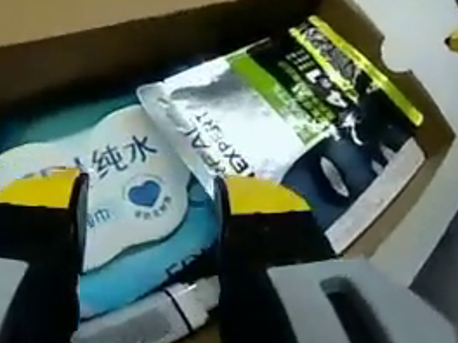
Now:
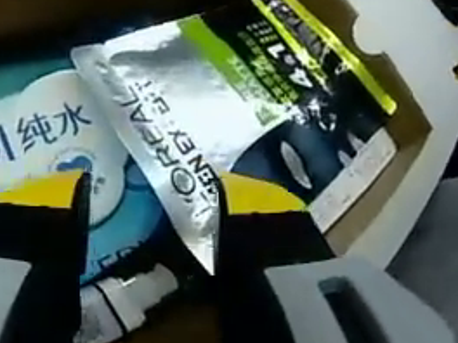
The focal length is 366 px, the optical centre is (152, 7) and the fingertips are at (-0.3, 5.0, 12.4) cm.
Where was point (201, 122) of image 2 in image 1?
[252, 144]
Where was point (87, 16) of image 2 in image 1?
[148, 57]
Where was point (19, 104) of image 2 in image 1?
[93, 138]
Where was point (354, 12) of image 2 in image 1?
[381, 35]
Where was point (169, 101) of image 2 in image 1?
[223, 128]
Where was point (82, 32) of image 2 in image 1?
[144, 71]
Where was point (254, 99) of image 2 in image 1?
[295, 121]
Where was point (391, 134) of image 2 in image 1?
[419, 143]
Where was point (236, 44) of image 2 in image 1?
[278, 73]
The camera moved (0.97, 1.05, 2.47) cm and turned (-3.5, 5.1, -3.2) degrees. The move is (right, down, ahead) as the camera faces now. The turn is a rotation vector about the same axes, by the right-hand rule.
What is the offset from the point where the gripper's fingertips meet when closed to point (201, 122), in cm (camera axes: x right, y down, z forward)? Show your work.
In image 1: (252, 144)
Lens distortion: too large to triangulate
Depth by eye ~ 15.3 cm
Right of the camera ~ 2.1 cm
Down from the camera ~ 5.0 cm
From the fingertips = (right, down, depth) - fingertips = (2.1, 5.0, 15.3) - (-0.3, 5.0, 12.4) = (2.4, 0.0, 2.9) cm
Would closing now pinch that exact spot? no
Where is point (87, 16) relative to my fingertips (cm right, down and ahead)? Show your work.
In image 1: (148, 57)
Lens distortion: small
Corrected for the turn = (148, 57) rotated by (3.5, -5.1, 3.2) degrees = (113, 33)
Disparity in x = 113 - 87 = 26 px
Pixels from centre = 113 - 152 = -39 px
Depth = (focal length * move right - pixels from centre * move ahead) / disparity = (366 * 0.97 - (-39) * 2.47) / 26 = (355.02 - (-96.33)) / 26 = 451.35 / 26 = 17.4 cm
Right of the camera = (x - centre x) * depth / focal length = (87 - 152) * 17.4 / 366 = -3.1 cm
Down from the camera = (y - centre y) * depth / focal length = (16 - 7) * 17.4 / 366 = 0.4 cm
From the fingertips = (right, down, depth) - fingertips = (-3.1, 0.4, 17.4) - (-0.3, 5.0, 12.4) = (-2.8, -4.6, 5.0) cm
Would closing now pinch that exact spot? no
